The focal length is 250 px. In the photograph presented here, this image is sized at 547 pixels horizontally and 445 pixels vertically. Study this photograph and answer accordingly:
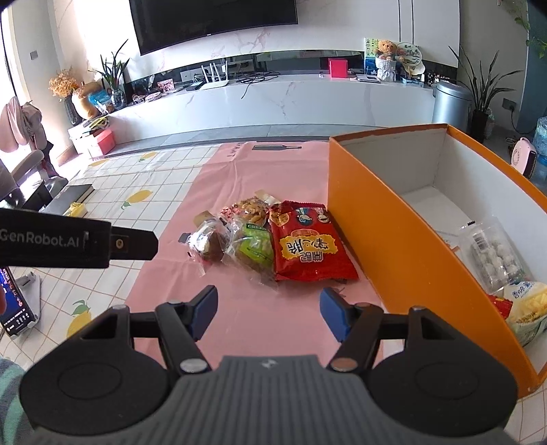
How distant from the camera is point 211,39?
1418 mm

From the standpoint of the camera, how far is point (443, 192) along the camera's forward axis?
345 mm

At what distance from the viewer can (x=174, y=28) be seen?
4.208 ft

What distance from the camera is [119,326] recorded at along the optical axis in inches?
2.68

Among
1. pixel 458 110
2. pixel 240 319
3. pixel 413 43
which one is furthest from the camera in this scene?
pixel 413 43

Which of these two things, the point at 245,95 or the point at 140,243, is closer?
the point at 140,243

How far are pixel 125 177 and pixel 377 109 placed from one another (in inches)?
59.38

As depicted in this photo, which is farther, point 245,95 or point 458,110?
point 245,95

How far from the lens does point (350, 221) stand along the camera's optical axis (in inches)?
10.54

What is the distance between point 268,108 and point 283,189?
1.357 meters

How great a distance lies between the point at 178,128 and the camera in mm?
1714

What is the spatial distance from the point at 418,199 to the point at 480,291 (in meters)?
0.268

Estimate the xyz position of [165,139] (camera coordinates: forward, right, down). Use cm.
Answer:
(171.7, -78.1, -68.0)

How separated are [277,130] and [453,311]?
1557 millimetres

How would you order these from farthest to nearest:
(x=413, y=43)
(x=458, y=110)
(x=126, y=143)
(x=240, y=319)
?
(x=126, y=143) > (x=413, y=43) > (x=458, y=110) > (x=240, y=319)

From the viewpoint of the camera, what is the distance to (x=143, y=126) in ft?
5.637

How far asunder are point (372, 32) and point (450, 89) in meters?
0.648

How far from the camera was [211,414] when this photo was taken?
3.9cm

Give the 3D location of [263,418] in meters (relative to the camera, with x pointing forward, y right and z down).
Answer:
(0.039, -0.001, 0.035)

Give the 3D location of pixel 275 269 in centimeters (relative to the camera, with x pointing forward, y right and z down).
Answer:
(25.6, 0.5, 3.9)

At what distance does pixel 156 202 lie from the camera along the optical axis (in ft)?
1.359

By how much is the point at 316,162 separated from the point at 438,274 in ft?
1.075

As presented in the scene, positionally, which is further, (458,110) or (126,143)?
(126,143)
